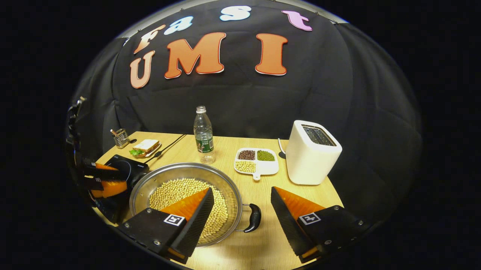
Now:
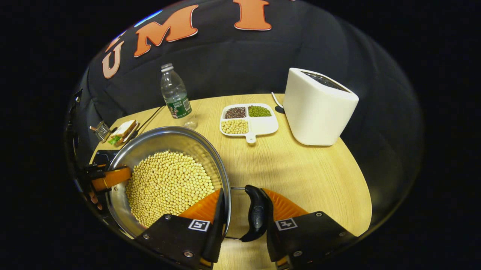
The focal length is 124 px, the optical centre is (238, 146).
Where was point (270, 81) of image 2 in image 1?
[278, 127]
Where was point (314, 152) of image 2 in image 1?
[304, 190]
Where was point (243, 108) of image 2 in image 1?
[253, 152]
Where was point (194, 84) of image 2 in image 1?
[215, 122]
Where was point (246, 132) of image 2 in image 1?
[254, 172]
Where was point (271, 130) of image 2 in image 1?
[272, 172]
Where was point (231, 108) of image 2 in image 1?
[243, 150]
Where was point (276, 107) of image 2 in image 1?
[280, 153]
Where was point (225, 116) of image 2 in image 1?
[238, 157]
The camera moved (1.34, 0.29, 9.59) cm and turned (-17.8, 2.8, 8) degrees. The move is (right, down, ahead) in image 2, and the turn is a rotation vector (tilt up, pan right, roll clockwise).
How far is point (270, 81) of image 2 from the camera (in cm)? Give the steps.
Match in image 1: (278, 127)
Lens distortion: too large to triangulate
Depth by eye ≈ 51.8 cm
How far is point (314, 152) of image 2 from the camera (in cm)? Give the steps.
Match in image 1: (304, 190)
Lens distortion: too large to triangulate
Depth by eye ≈ 28.0 cm
